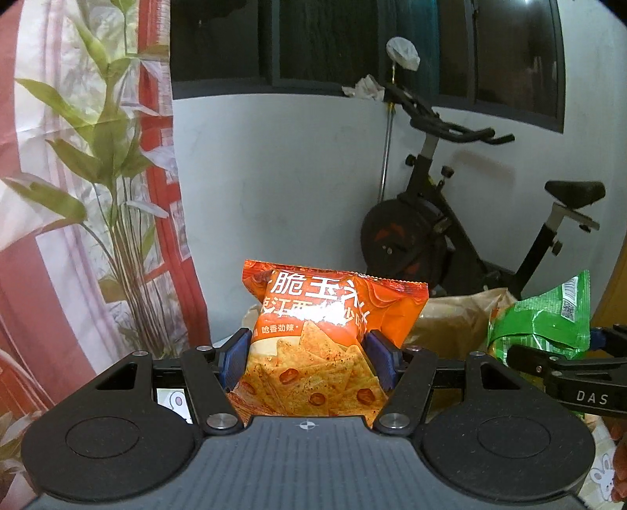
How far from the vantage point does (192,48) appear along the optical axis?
2.695ft

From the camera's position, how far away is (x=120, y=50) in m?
0.330

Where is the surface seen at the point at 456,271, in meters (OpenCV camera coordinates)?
(0.623, 0.021, 1.127)

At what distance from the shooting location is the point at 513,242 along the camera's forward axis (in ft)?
3.521

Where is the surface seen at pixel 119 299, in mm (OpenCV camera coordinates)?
(-350, 61, 459)

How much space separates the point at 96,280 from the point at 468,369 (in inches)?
20.44

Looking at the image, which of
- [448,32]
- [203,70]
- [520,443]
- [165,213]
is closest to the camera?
[520,443]

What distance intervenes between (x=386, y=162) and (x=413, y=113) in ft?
1.789

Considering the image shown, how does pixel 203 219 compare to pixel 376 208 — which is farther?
pixel 376 208

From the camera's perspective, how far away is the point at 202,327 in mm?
741

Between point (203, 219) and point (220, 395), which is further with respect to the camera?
point (203, 219)

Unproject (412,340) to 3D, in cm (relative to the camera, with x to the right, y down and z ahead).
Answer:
(11.1, 7.9, 29.3)

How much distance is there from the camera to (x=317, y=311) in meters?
0.141

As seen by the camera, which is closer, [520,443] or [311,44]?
[520,443]

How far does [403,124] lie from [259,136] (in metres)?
0.817

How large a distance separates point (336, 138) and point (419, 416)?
131.8cm

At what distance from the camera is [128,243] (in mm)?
469

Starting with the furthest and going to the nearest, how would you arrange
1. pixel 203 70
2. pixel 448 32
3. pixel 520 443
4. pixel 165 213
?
pixel 448 32, pixel 203 70, pixel 165 213, pixel 520 443

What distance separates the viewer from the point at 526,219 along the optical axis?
991 millimetres

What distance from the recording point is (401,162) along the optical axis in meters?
1.425

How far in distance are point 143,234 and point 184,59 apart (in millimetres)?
790

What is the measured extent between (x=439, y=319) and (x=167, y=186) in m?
0.574

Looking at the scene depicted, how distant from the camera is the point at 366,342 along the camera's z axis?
0.436 ft
